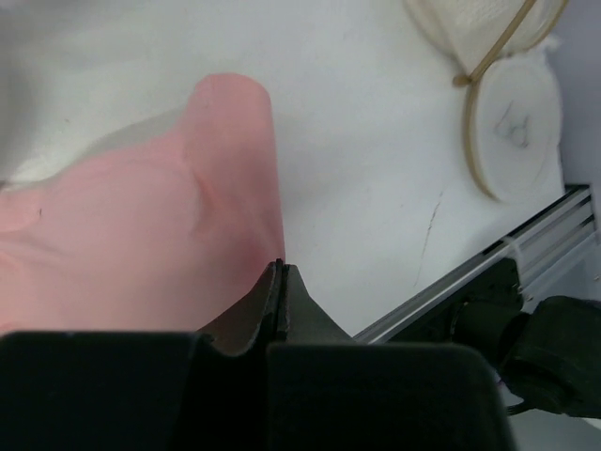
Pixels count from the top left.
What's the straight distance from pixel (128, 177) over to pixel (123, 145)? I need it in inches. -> About 0.8 inches.
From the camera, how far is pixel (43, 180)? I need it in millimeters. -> 216 millimeters or so.
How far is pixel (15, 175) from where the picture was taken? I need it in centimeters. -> 20.9 centimeters, roughly.
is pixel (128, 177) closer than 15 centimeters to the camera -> No
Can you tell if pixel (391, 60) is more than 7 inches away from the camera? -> Yes
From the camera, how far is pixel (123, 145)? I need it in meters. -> 0.233 meters from the camera.
